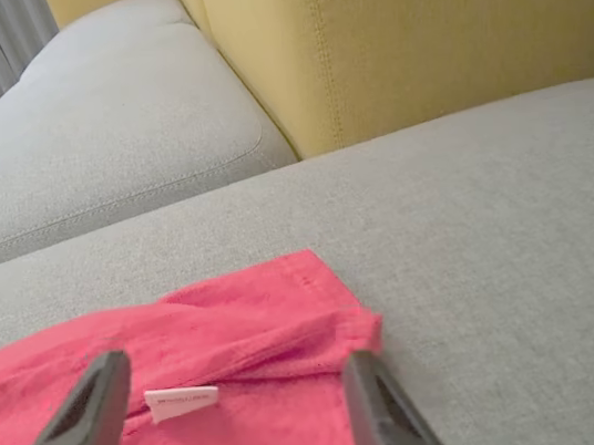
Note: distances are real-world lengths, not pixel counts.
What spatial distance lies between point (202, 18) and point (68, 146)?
94.0 cm

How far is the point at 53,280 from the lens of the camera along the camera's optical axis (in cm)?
36.1

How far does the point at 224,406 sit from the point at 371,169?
23.5cm

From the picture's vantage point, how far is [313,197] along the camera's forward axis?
1.241 ft

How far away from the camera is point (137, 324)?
24.3cm

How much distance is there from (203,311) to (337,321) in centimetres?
6.6

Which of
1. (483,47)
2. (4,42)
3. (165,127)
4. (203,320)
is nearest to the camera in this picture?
(203,320)

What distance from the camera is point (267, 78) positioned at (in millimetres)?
737

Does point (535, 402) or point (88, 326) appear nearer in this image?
point (535, 402)

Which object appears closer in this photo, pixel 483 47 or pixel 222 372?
pixel 222 372

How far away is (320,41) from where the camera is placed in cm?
55.7

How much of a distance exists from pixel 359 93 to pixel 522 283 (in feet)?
1.171

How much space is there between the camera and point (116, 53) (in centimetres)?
125.2

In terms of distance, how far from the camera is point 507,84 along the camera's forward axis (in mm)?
597

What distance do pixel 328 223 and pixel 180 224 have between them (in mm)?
118

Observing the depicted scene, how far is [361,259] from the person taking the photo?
0.297 m

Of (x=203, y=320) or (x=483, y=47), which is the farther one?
(x=483, y=47)

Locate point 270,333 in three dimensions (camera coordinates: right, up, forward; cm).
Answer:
(-1.0, -4.4, 21.6)

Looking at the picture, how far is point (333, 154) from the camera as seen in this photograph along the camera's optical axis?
0.463 metres

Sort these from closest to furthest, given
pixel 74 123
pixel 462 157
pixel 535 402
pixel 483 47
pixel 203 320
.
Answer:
pixel 535 402 → pixel 203 320 → pixel 462 157 → pixel 483 47 → pixel 74 123

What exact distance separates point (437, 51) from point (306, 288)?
15.10 inches

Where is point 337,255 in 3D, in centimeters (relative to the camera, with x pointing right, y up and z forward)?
(2.2, -1.8, 30.5)

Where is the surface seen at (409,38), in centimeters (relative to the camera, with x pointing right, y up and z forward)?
(10.1, 16.6, 55.6)
